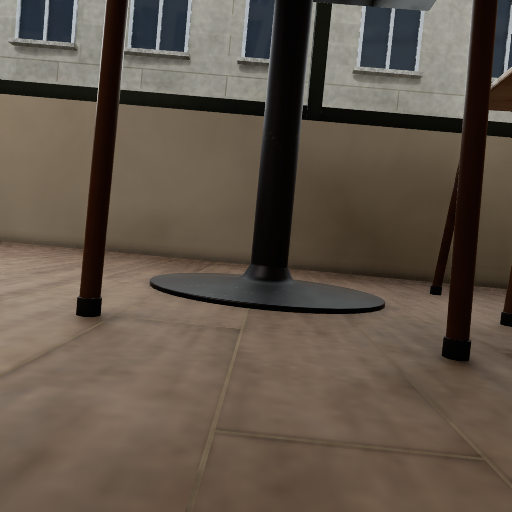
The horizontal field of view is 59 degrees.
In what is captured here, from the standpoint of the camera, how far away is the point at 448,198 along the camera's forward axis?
150.5 centimetres

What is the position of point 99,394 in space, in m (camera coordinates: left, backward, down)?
(0.095, -0.274, 0.084)

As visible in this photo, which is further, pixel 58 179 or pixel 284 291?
pixel 58 179

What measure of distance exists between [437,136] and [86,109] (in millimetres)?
1179

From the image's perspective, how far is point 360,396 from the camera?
0.31 m

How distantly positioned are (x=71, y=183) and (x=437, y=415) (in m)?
1.50

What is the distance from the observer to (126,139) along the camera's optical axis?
60.15 inches

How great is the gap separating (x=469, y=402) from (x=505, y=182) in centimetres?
139.9

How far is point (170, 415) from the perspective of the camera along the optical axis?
0.25 meters

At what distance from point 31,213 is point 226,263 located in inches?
27.37

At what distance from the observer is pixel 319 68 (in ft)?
5.03

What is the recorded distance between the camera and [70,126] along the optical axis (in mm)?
1531

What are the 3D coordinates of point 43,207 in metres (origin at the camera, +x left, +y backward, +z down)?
(0.728, -1.547, -0.166)

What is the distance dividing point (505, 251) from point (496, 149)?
339 mm

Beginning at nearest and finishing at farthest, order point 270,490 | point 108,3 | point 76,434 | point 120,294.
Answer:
1. point 270,490
2. point 76,434
3. point 108,3
4. point 120,294

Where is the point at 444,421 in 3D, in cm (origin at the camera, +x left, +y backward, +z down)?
(-11.8, -28.2, 10.3)

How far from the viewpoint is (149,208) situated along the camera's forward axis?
153.6 cm

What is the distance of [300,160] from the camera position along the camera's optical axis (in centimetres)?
151.4

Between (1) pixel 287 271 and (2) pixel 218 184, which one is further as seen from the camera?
(2) pixel 218 184

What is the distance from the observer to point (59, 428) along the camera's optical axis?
0.23 m

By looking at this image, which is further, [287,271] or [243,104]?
[243,104]

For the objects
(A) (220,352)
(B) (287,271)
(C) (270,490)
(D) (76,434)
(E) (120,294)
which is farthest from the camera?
(B) (287,271)

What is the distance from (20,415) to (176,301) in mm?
407
